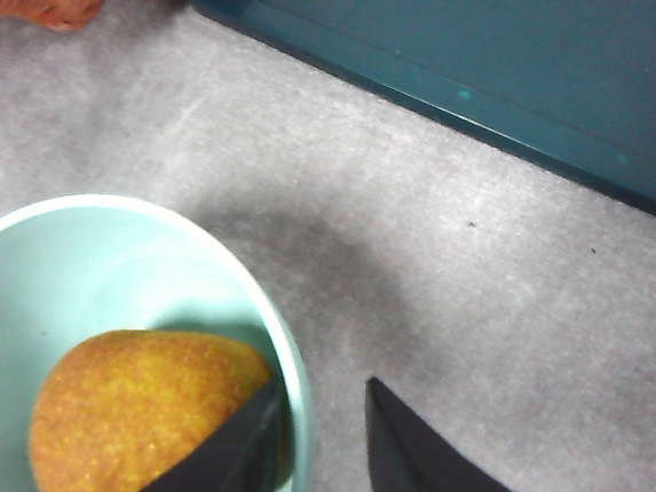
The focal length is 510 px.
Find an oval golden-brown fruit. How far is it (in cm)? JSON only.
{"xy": [134, 397], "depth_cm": 12.8}
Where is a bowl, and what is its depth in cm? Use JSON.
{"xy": [68, 269], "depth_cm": 15.3}
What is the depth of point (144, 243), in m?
0.15
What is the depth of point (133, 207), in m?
0.12
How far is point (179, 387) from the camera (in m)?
0.13
